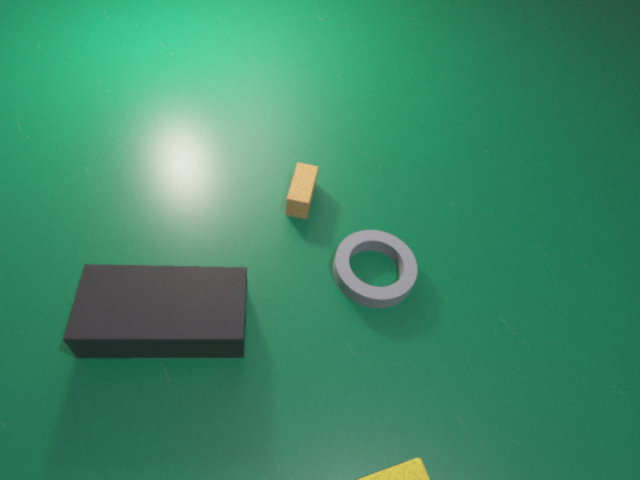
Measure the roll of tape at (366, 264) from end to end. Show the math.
Real span ≈ 11.1 cm
Edges: (337, 250), (411, 287)
Span in the image = sqrt((411 - 337)^2 + (287 - 250)^2) = 83 px
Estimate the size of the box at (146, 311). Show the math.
Real span ≈ 19.0 cm
Edges: (71, 311), (245, 311)
Span in the image = 245 - 71 = 174 px
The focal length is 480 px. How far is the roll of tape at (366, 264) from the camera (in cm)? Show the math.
Distance = focal length * real span / span in the image = 480 * 11.1 / 83 = 64.2 cm
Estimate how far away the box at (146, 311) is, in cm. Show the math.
Distance = focal length * real span / span in the image = 480 * 19.0 / 174 = 52.4 cm
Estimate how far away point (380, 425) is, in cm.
54.4
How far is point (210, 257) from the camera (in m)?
0.65
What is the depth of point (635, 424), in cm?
58.0
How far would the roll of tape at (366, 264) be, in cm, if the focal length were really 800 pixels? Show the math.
Distance = focal length * real span / span in the image = 800 * 11.1 / 83 = 107.0 cm
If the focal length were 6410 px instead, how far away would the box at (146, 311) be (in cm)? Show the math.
Distance = focal length * real span / span in the image = 6410 * 19.0 / 174 = 699.9 cm
